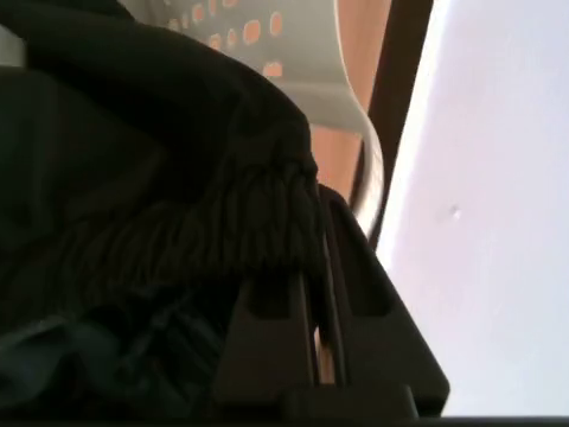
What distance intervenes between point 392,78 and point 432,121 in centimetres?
12.3

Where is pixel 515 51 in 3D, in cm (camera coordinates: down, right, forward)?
(-20.6, 29.3, 49.5)

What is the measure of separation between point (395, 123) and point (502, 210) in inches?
9.35

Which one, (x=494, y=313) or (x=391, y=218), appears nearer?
(x=494, y=313)

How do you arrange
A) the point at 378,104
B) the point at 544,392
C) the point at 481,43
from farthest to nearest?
the point at 378,104
the point at 481,43
the point at 544,392

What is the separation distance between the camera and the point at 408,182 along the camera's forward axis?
0.616m

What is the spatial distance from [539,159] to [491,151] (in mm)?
62

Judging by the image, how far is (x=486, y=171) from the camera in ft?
1.663

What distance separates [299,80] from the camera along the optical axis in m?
0.271

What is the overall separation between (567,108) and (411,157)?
8.48 inches

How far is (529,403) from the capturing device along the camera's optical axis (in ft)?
1.409

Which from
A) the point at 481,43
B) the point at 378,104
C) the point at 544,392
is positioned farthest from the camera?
the point at 378,104

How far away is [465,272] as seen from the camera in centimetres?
51.4

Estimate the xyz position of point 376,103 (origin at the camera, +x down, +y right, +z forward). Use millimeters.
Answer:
(-194, 162, 689)

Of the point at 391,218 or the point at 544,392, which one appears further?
the point at 391,218

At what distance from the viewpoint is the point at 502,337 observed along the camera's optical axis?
0.463 meters

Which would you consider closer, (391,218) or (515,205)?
(515,205)

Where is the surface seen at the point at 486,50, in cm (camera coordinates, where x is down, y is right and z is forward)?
(-22.2, 27.5, 52.9)

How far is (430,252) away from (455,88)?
0.240m

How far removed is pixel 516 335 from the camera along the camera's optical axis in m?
0.450

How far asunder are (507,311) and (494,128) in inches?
9.07

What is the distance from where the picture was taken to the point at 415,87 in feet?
2.051

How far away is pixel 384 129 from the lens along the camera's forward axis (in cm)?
67.1
